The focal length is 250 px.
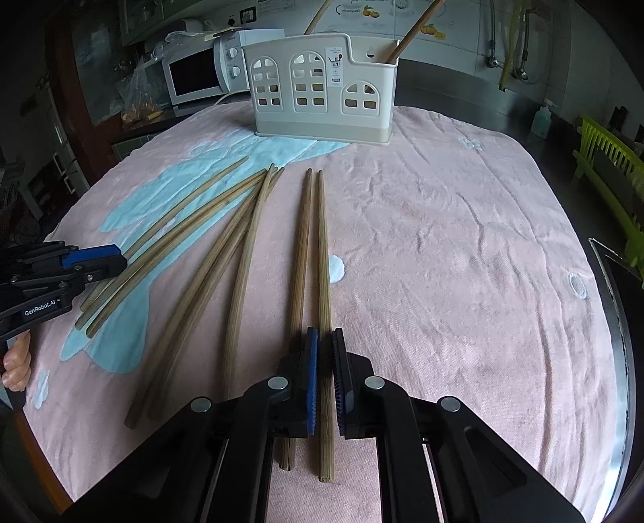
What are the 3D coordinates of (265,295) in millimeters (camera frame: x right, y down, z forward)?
(-34, 14, 149)

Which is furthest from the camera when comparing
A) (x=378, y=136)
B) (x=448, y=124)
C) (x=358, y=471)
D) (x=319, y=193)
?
(x=448, y=124)

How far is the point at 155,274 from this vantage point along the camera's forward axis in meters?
0.17

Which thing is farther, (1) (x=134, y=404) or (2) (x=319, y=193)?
(2) (x=319, y=193)

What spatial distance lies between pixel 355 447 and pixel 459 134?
452mm

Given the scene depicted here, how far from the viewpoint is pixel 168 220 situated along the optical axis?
0.21 m

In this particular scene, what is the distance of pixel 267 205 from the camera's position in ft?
0.67

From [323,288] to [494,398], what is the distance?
0.12 m

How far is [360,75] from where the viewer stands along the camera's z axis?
0.691 feet

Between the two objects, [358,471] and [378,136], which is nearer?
[358,471]

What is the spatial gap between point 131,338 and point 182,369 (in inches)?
2.11

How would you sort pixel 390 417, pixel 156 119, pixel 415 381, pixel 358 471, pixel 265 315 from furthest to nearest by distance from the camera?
1. pixel 156 119
2. pixel 265 315
3. pixel 415 381
4. pixel 358 471
5. pixel 390 417

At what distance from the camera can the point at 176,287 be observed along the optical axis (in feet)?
0.51

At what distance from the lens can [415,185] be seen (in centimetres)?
21.6

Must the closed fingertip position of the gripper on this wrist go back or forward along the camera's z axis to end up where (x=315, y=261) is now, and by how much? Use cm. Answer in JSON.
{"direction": "forward", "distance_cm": 3.3}

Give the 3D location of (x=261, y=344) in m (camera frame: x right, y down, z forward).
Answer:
(-0.033, 0.039, 0.130)

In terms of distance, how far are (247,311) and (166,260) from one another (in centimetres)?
9.5

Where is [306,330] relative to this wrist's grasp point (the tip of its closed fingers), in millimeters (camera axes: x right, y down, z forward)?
(-9, -5, 5)

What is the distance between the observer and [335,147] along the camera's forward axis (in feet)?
0.89

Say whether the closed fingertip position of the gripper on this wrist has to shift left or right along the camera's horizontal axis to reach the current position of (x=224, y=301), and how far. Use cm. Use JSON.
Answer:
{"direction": "left", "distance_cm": 6.3}

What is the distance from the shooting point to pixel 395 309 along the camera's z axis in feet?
0.46

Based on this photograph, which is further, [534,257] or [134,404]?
[534,257]

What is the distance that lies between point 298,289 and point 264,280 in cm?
2.5

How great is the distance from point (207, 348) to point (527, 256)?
25.3 centimetres

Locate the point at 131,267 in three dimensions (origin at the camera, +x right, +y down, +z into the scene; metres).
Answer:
(-0.164, -0.005, 0.167)

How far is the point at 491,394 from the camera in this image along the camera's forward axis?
0.10 m

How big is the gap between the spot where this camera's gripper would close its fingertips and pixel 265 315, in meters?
0.04
